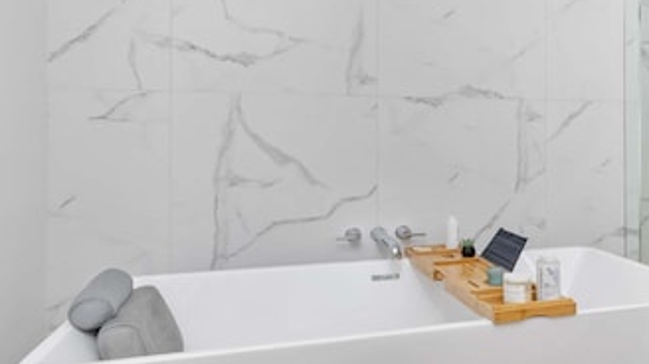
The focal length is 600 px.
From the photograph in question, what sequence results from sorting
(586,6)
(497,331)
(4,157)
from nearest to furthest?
(497,331)
(4,157)
(586,6)

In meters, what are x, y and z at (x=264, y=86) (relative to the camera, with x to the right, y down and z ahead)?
(-0.25, -0.42, 2.70)

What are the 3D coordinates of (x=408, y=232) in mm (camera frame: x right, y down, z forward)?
(391, 229, 2719)

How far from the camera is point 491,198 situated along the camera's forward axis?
2.85m

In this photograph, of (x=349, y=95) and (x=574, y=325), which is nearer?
(x=574, y=325)

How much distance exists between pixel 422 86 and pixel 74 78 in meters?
1.45

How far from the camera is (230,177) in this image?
2.72 m

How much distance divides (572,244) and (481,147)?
72 centimetres

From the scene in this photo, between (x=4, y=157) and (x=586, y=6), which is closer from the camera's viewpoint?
(x=4, y=157)

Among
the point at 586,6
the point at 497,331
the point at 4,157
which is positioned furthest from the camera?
the point at 586,6

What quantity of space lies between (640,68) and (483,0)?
918mm

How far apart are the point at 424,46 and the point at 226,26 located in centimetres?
88

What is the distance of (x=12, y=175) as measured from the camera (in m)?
2.42

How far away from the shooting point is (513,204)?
2868 mm

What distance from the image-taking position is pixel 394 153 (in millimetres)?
2773

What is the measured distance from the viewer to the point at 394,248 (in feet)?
8.53

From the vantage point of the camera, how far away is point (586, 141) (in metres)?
2.89

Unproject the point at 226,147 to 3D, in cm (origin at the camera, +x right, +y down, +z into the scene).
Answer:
(-40, -16, 271)

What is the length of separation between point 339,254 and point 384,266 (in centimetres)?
27

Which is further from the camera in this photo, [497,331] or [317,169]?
[317,169]

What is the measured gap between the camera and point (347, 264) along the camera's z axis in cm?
257

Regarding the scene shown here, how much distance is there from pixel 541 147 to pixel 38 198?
2198 millimetres

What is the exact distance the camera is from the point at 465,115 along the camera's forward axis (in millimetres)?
2802
